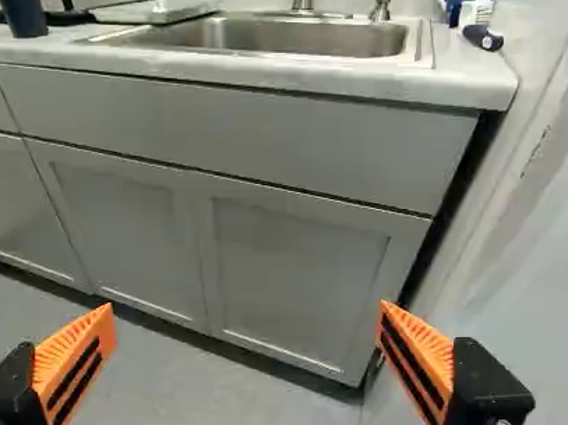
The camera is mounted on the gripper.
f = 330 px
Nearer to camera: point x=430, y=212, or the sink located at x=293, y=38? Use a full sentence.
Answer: Between the sink located at x=293, y=38 and point x=430, y=212, the nearer to the camera turns out to be point x=430, y=212.
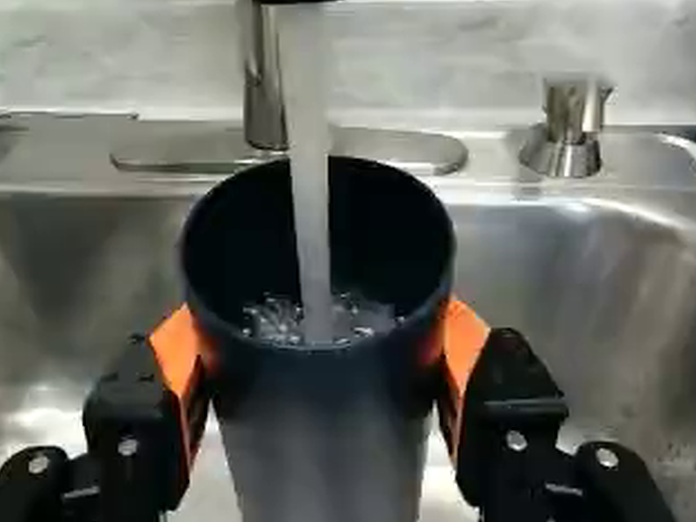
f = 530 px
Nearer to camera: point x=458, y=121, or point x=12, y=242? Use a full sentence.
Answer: Between point x=12, y=242 and point x=458, y=121, the nearer to the camera turns out to be point x=12, y=242.
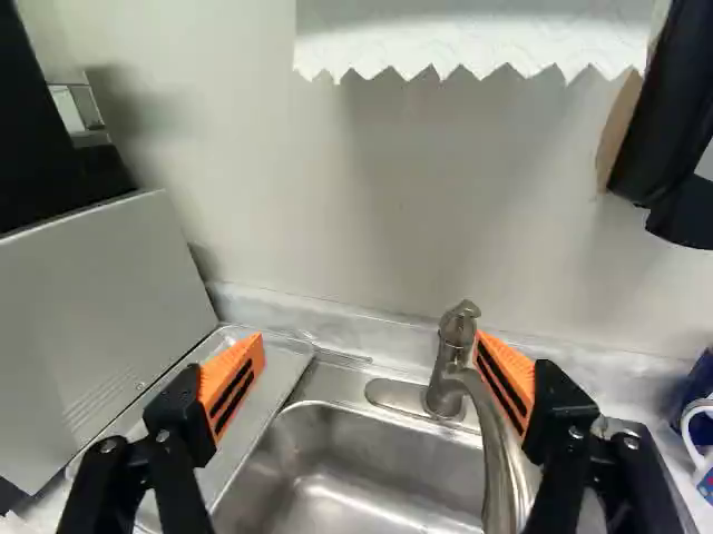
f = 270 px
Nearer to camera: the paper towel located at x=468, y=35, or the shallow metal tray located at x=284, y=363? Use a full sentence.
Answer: Between the shallow metal tray located at x=284, y=363 and the paper towel located at x=468, y=35, the nearer to the camera turns out to be the paper towel.
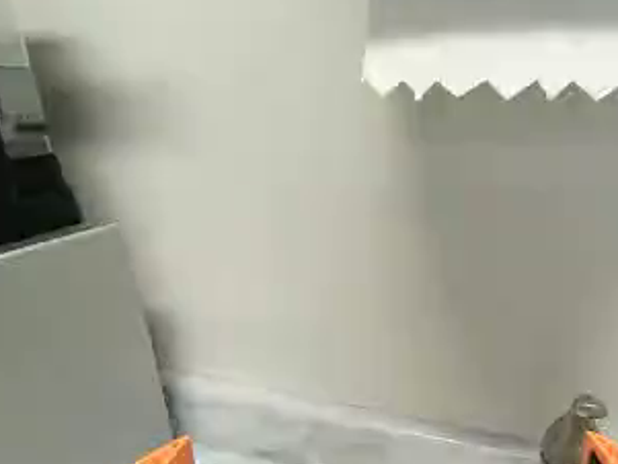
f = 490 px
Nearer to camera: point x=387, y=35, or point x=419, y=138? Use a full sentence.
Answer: Between point x=419, y=138 and point x=387, y=35, the nearer to the camera turns out to be point x=387, y=35.
